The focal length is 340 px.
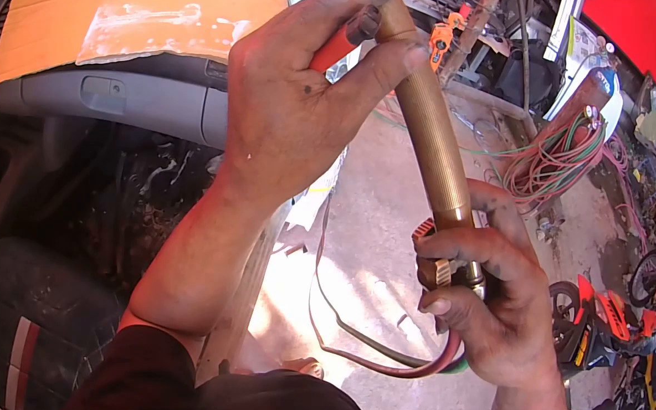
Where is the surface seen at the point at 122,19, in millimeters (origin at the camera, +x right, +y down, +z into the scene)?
(-272, -261, 354)

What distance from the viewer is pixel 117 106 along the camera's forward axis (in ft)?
1.68

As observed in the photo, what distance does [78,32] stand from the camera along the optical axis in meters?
0.34

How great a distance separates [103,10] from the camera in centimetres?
35.4

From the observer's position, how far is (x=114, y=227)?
32.06 inches

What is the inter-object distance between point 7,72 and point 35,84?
0.14m

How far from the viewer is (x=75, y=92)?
1.543ft

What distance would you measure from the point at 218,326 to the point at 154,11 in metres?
0.76

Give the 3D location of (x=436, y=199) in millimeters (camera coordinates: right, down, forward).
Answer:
(65, -2, 194)

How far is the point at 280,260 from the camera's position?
166.1 centimetres

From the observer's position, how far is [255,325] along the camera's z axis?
4.703 feet

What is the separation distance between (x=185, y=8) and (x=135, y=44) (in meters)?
0.09

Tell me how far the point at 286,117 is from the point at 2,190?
0.86m

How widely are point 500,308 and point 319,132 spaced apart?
15.1 centimetres

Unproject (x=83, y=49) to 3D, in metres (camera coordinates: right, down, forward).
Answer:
(-0.320, -0.213, 0.334)

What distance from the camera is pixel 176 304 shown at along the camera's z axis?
26.7cm

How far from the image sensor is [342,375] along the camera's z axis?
1447mm

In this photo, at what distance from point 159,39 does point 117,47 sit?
0.194ft
